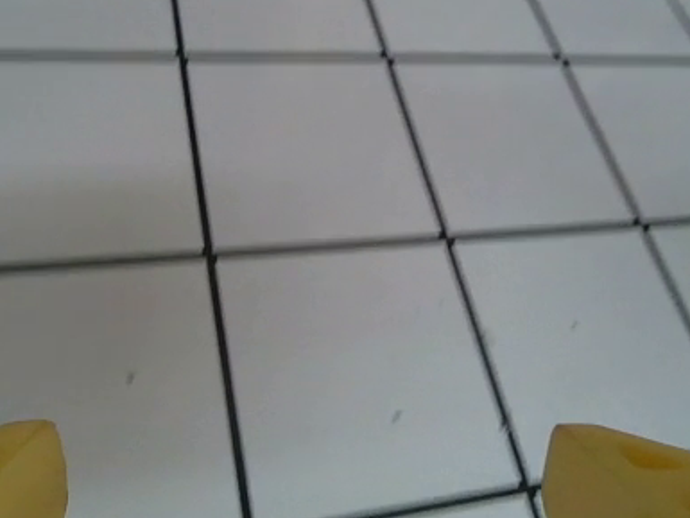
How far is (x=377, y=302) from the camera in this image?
279 millimetres

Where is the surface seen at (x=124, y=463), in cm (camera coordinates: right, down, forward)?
(-7.1, 6.5, 22.7)

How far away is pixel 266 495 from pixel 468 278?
0.389 feet

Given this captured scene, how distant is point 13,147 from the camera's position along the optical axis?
0.869 feet

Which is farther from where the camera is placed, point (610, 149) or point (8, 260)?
point (610, 149)

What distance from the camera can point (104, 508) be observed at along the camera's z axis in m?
0.220

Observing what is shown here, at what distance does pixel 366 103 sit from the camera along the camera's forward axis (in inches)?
12.78

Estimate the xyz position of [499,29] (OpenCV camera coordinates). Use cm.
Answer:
(8.1, -12.2, 37.3)

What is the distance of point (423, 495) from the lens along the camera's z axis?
25.0 centimetres

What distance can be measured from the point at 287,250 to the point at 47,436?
0.636 ft

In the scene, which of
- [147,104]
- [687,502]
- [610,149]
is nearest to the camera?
[687,502]

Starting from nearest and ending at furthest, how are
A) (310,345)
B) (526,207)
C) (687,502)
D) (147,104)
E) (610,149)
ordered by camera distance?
1. (687,502)
2. (310,345)
3. (147,104)
4. (526,207)
5. (610,149)

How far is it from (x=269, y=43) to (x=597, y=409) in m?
0.210

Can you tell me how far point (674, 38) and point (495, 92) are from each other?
13.7 cm

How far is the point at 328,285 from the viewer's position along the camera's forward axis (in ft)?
0.906

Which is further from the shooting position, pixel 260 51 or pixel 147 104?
pixel 260 51

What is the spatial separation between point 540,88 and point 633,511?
31.3 cm

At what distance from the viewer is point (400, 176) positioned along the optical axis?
310 mm

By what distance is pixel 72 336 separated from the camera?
240 millimetres

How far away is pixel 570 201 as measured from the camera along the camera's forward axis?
33.0 centimetres

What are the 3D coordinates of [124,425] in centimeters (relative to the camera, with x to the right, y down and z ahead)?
(-7.2, 5.4, 23.2)

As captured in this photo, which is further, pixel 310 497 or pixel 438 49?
pixel 438 49

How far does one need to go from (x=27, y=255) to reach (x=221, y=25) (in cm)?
14.3
